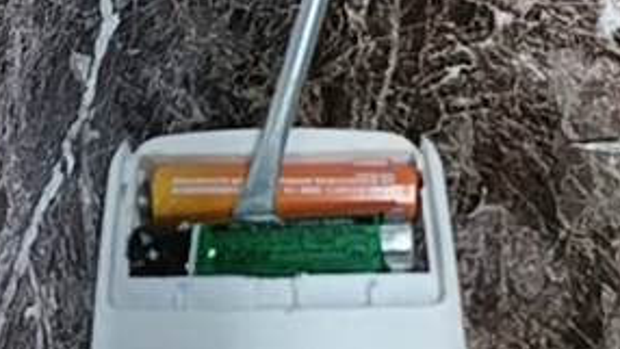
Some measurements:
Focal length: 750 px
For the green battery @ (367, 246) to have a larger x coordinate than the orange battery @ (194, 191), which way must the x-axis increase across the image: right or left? Right.
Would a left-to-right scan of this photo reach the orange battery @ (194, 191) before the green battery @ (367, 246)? Yes.
